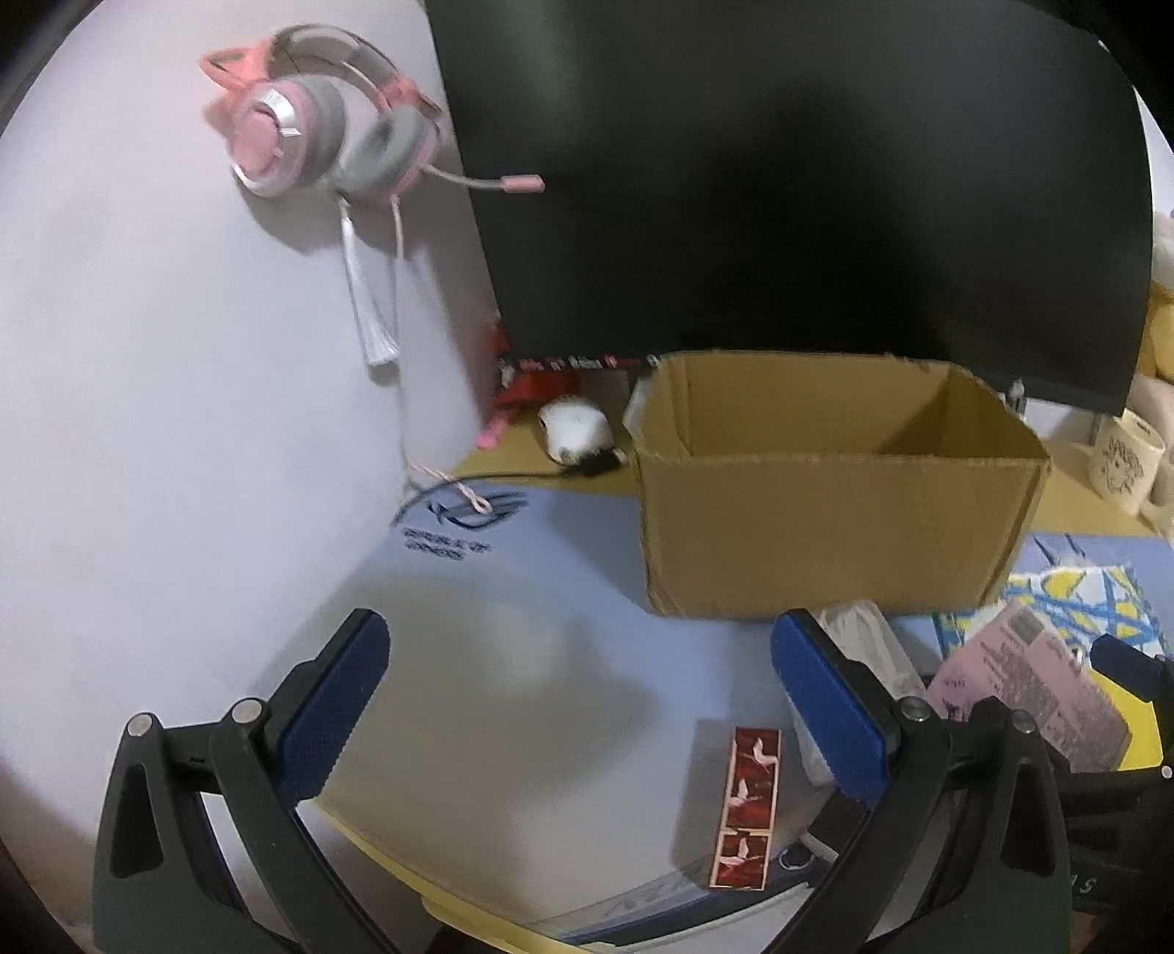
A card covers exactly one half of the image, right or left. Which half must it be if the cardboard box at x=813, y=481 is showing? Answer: left
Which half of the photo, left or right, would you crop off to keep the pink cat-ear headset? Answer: right
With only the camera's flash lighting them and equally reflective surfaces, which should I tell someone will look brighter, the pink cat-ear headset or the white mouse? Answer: the pink cat-ear headset
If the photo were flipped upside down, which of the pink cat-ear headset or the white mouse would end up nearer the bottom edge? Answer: the pink cat-ear headset
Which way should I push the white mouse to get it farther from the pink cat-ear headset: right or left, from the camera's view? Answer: right
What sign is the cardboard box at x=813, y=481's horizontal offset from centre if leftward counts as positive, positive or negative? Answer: negative
